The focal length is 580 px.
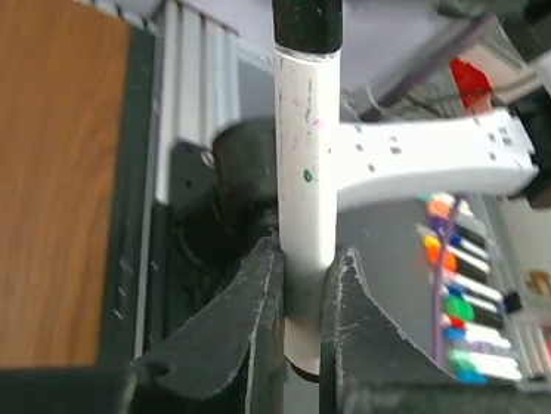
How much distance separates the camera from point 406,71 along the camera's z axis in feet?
2.412

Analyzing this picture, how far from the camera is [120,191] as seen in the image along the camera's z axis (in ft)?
1.633

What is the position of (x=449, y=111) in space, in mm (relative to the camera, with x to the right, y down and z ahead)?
(261, -142, 833)

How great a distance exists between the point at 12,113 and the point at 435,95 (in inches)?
24.09

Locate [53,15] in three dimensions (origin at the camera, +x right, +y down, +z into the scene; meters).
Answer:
(-0.205, -0.178, 0.544)

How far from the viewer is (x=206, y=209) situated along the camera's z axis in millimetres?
468

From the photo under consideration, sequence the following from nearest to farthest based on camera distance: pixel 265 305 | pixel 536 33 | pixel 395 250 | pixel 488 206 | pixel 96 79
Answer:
1. pixel 265 305
2. pixel 536 33
3. pixel 96 79
4. pixel 395 250
5. pixel 488 206

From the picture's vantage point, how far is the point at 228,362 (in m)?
0.077

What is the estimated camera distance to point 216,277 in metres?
0.493

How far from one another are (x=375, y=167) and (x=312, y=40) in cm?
32.4

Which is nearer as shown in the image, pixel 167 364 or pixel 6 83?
pixel 167 364

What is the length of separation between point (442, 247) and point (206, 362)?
2.231 ft

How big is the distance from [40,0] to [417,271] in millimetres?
494

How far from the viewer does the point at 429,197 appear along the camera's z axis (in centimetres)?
76.8

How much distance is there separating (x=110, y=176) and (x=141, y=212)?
39mm

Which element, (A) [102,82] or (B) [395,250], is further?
(B) [395,250]

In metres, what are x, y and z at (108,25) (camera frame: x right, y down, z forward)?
(-0.166, -0.181, 0.582)

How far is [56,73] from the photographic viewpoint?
0.515 m

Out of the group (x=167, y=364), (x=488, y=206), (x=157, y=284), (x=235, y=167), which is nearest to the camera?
(x=167, y=364)

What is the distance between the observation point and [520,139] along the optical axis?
46.0 centimetres

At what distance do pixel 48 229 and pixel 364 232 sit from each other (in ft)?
1.130

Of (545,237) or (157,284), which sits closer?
(157,284)

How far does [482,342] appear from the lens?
679 millimetres
